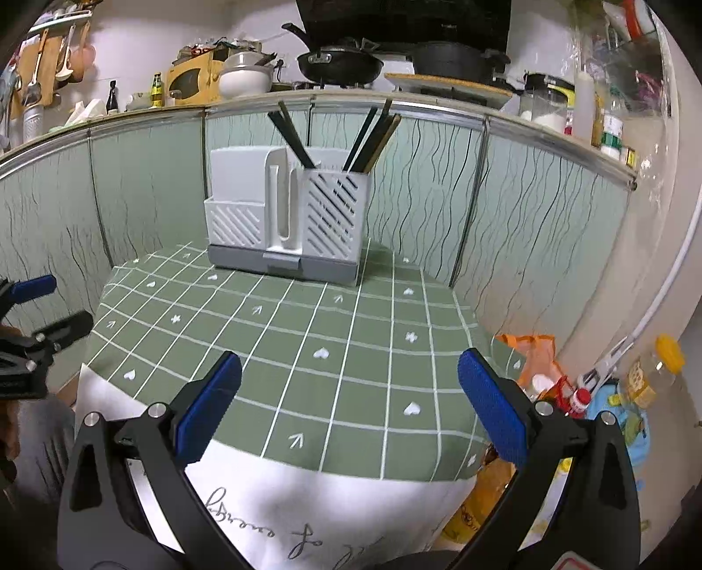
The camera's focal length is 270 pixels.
Question: Estimate, in the real 3D scene, the distance from the spot at (x=361, y=329) to the spot at (x=195, y=422). (in centimetres) Roughly is fine.
Answer: 26 centimeters

Question: Determine whether the spot at (x=195, y=422) or the spot at (x=310, y=192) is closer to the camera.
Answer: the spot at (x=195, y=422)

Question: From where this photo was taken, how far away is the spot at (x=200, y=90)? (in centimetres) Roughly is fine.
Answer: 85 centimeters

Question: Checking: how far is the spot at (x=496, y=437) from my camera right now? (in centimetres) Roughly is fine.
Answer: 7 centimeters

Question: For the spot at (x=503, y=87) and the spot at (x=361, y=329), whose distance to the camera is larger?
Answer: the spot at (x=503, y=87)

Question: Let me know the depth of the spot at (x=178, y=363). (in centimetres) Roughly is fine.
Answer: 24 centimeters

Question: Distance between the spot at (x=503, y=87) and the spot at (x=200, y=90) please
(in centimetres) Roughly is fine.
Answer: 120 centimeters

